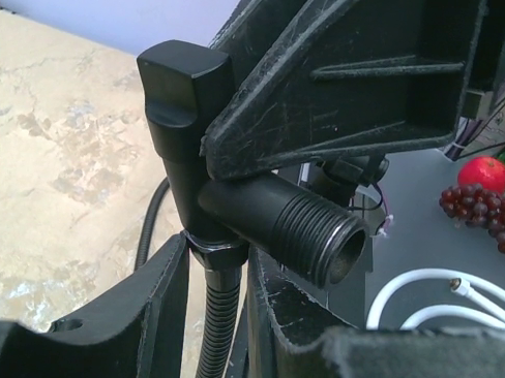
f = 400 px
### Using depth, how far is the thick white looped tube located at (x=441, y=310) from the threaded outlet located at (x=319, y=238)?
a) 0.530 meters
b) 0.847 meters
a)

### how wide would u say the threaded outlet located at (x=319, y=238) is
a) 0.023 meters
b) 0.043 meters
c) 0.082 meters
a)

